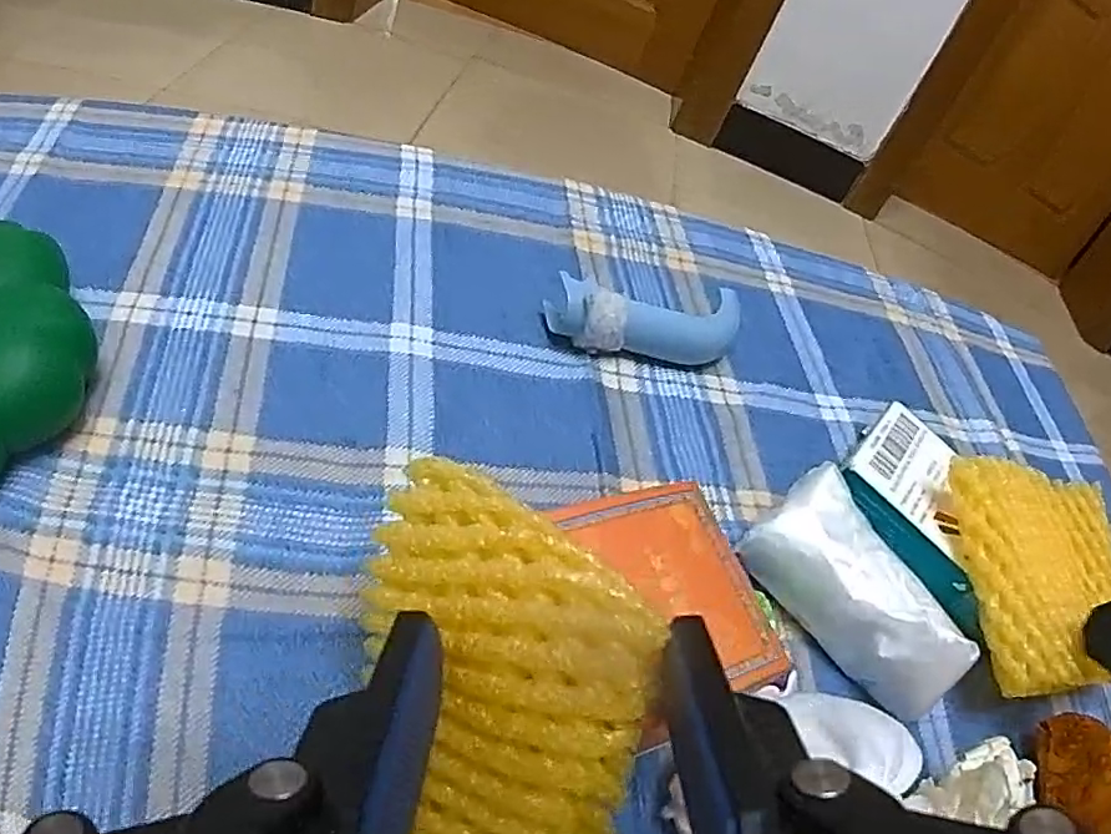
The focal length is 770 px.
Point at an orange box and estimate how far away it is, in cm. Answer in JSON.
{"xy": [680, 587], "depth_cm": 13.7}
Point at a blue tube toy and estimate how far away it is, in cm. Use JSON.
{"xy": [643, 324], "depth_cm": 23.9}
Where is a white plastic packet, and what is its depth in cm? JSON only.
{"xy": [856, 611], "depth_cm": 18.6}
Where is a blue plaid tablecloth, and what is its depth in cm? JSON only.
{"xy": [9, 736], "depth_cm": 12.1}
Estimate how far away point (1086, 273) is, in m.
1.850
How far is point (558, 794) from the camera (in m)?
0.108
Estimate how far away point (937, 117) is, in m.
1.485
